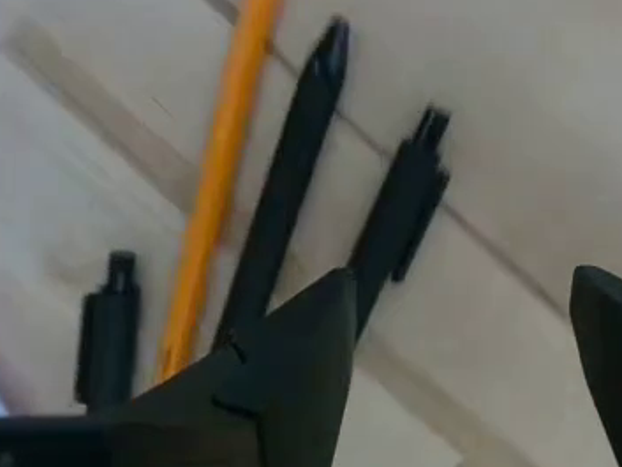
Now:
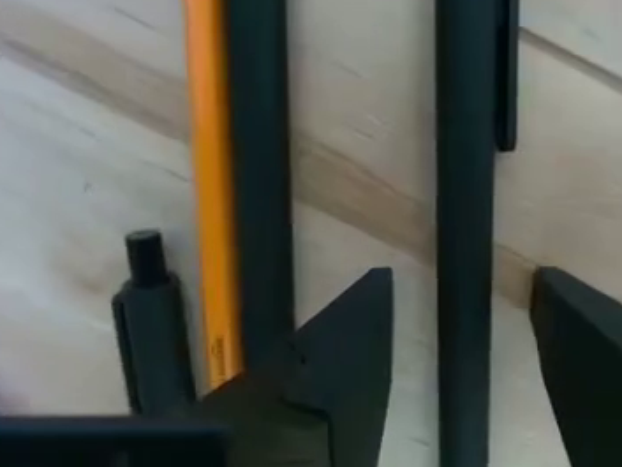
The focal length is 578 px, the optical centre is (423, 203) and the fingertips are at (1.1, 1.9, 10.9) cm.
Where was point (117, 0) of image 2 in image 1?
[153, 89]
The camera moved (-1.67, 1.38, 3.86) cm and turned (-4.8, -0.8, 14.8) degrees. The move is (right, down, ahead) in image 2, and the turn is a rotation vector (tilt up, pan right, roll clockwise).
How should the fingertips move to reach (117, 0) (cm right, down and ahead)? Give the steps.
Match in image 1: (153, 89)
Lens distortion: small
With the camera's turn undone = (153, 89) rotated by (4.8, 0.8, -14.8) degrees = (132, 112)
Disparity in y = 112 - 0 = 112 px
Pixels from centre = 112 - 203 = -91 px
Depth = (focal length × move down - pixels from centre × move ahead) / disparity = (578 × 1.38 - (-91) × 3.86) / 112 = (797.64 - (-351.26)) / 112 = 1148.9 / 112 = 10.3 cm
Right of the camera = (x - centre x) × depth / focal length = (117 - 423) × 10.3 / 578 = -5.5 cm
Down from the camera = (y - centre y) × depth / focal length = (0 - 203) × 10.3 / 578 = -3.6 cm
From the fingertips = (right, down, depth) - fingertips = (-5.5, -3.6, 10.3) - (1.1, 1.9, 10.9) = (-6.6, -5.5, -0.6) cm
Between the fingers? no
